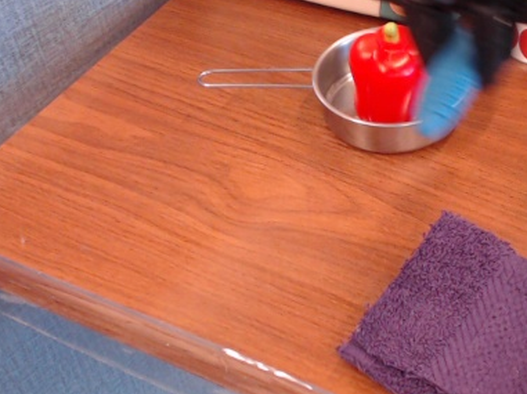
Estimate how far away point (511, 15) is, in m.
0.368
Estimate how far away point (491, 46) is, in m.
0.376
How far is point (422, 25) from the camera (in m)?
0.389
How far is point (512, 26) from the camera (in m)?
0.373
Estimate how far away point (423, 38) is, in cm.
39.5
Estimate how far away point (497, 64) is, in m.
0.384
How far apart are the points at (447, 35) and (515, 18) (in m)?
0.049
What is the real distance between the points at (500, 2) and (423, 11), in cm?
3.9
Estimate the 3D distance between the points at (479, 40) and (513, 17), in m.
0.018
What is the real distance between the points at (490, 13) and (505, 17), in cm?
0.7
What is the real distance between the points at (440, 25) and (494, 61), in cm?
3.6
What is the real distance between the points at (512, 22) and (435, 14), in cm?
4.1
